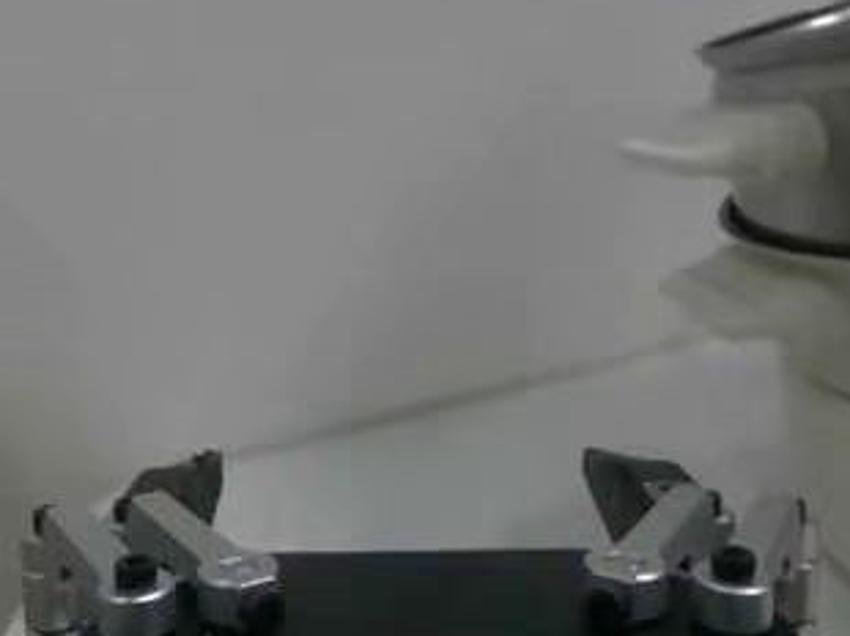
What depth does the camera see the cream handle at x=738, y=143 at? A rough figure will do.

The cream handle at x=738, y=143 is at a depth of 29 centimetres.

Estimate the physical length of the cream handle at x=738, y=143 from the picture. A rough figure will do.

Lengthwise, the cream handle at x=738, y=143 comes in at around 7 centimetres.

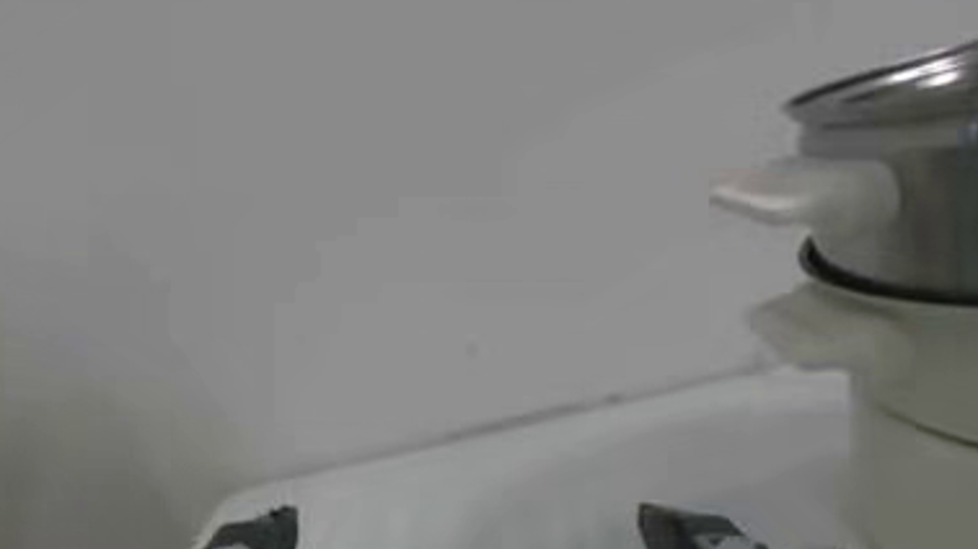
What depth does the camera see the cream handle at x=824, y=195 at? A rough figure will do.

The cream handle at x=824, y=195 is at a depth of 31 centimetres.

